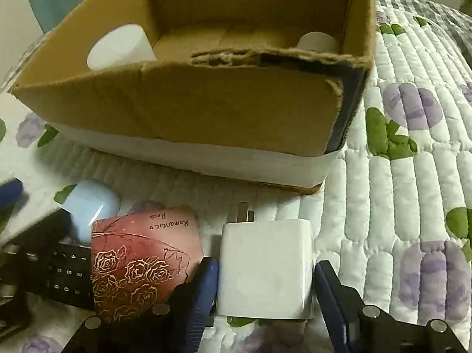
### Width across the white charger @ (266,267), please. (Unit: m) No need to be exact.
0.04

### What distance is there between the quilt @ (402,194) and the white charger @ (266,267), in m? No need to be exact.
0.09

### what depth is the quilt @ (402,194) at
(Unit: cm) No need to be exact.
12

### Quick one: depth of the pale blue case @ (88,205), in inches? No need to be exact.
5

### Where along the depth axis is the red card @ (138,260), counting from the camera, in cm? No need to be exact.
12

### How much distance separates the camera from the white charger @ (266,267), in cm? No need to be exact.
11

